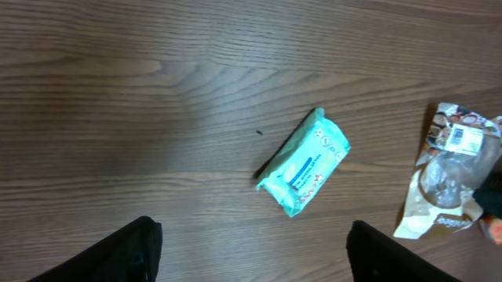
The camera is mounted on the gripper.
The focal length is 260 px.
Operator: width of the crinkly green-and-blue plastic packet?
Robot: 0.069 m
Operator: how long the crinkly green-and-blue plastic packet is?
Robot: 0.119 m
Operator: distance from camera to the crinkly green-and-blue plastic packet?
Robot: 0.309 m
